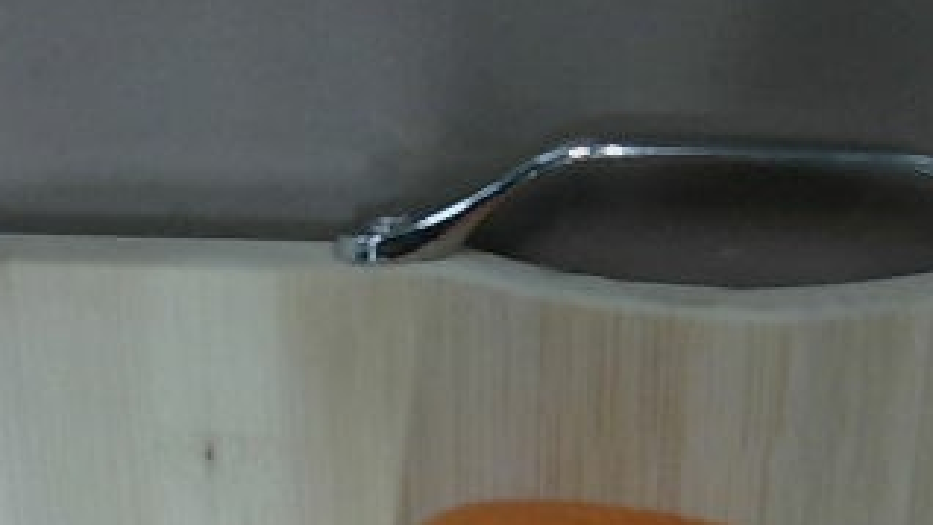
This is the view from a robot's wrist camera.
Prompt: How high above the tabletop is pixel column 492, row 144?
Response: 0.0 cm

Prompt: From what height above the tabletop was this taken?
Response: 20.8 cm

